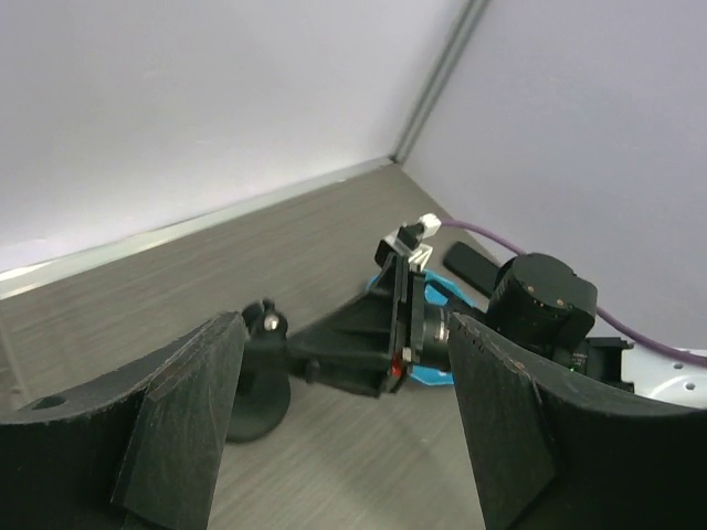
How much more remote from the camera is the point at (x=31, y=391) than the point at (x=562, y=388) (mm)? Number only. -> 344
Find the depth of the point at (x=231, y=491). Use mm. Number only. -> 429
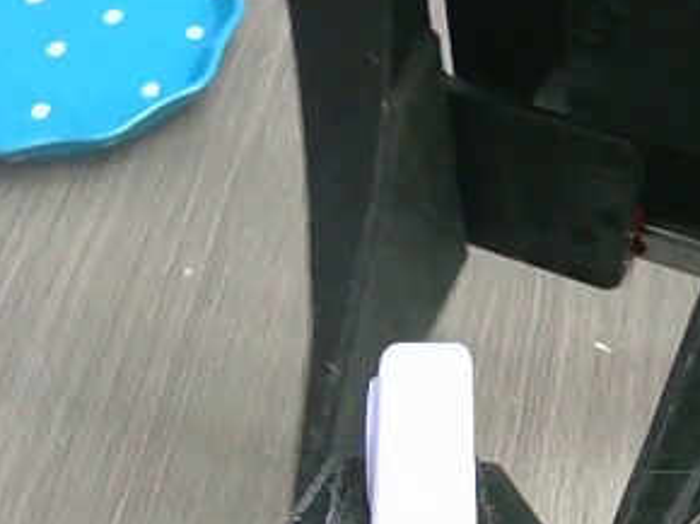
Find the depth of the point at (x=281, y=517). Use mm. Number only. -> 379
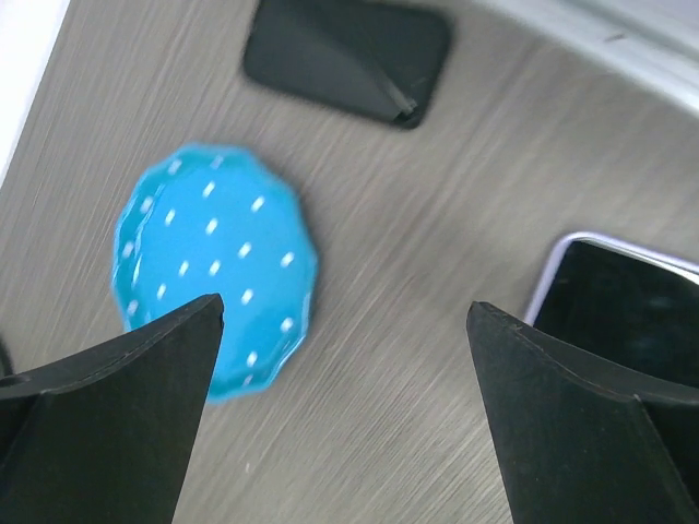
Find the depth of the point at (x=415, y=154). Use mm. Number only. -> 282
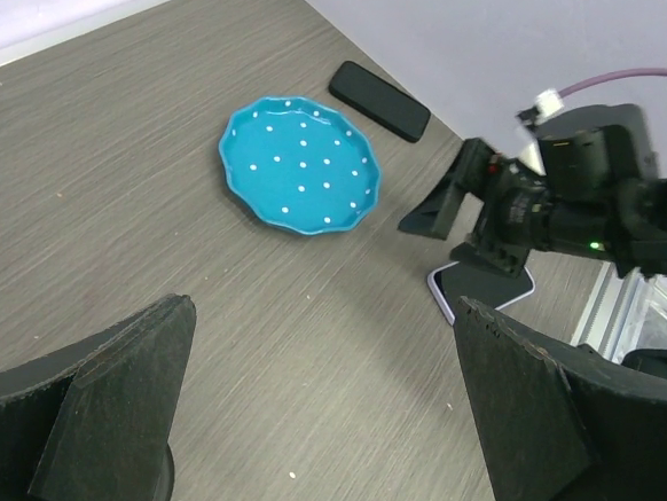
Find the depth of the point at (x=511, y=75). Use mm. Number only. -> 626
